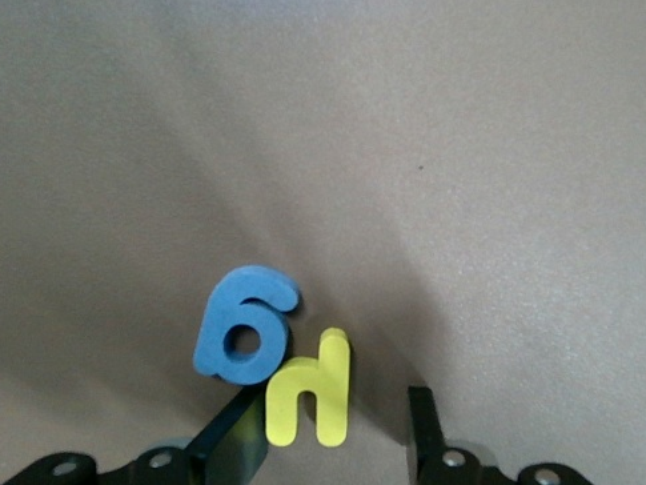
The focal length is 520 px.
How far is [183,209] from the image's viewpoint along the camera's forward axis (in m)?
0.142

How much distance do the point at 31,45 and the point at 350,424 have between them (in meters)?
0.133

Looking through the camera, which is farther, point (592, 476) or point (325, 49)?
point (592, 476)

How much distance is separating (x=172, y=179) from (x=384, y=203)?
5.7cm

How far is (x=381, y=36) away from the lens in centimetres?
13.2

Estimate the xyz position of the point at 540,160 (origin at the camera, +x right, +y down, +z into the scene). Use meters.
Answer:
(0.059, -0.022, 0.136)

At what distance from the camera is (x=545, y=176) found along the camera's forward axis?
5.40 inches

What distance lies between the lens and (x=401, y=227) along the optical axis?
0.463 ft

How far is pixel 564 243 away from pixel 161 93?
0.382ft

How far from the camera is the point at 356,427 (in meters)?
0.153

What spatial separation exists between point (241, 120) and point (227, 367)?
0.215 ft

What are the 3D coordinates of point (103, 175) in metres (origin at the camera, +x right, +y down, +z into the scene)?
(-0.058, -0.018, 0.141)

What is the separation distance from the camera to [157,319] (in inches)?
5.85

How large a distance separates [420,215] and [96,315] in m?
0.094

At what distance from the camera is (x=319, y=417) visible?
0.467 ft

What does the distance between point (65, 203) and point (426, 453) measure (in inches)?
4.45

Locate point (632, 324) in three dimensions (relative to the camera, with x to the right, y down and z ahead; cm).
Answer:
(9.1, 2.4, 14.4)

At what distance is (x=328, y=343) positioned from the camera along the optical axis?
140mm

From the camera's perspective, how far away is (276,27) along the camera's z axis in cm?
13.2
